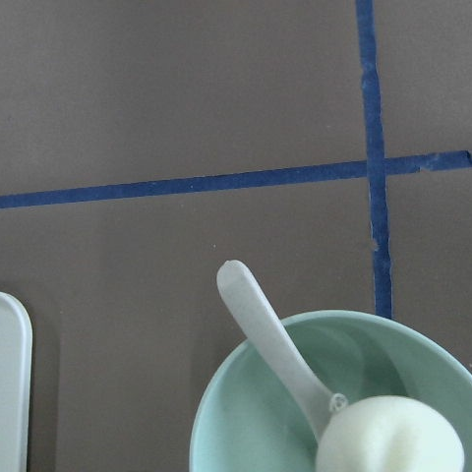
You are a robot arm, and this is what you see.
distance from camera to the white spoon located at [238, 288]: 20.2 cm
